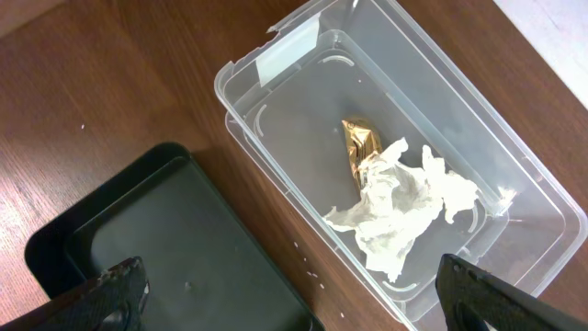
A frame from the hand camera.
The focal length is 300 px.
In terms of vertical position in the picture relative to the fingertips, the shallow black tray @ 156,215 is further up.
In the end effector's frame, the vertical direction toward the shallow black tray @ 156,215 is down.
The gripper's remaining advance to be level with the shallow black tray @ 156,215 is 0.206 metres.
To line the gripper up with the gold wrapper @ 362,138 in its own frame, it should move 0.075 metres right and 0.046 metres down.
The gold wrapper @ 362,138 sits 0.258 metres from the gripper's fingertips.
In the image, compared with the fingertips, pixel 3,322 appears lower.
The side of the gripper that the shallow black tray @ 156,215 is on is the left.
